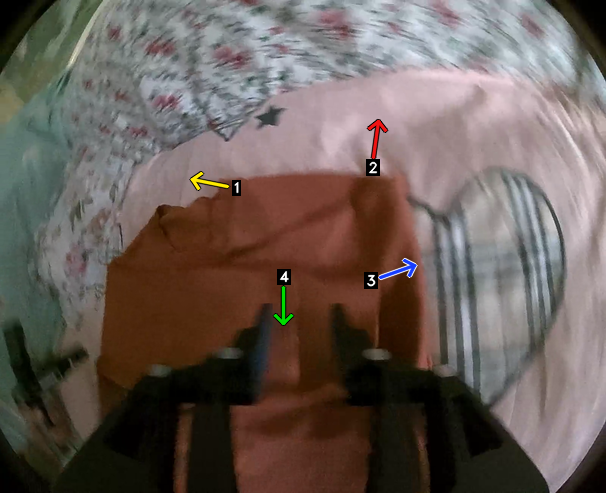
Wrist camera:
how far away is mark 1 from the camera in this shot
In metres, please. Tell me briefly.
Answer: That's 0.300 meters.
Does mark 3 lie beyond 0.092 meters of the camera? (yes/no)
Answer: yes
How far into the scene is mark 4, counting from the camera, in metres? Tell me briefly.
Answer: Mark 4 sits about 0.174 meters away.
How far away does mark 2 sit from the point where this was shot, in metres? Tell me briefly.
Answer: It's about 0.204 meters away.
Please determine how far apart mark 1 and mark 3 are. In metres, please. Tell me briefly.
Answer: It's about 0.302 meters.
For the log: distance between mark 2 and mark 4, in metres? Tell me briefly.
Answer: About 0.214 meters apart.
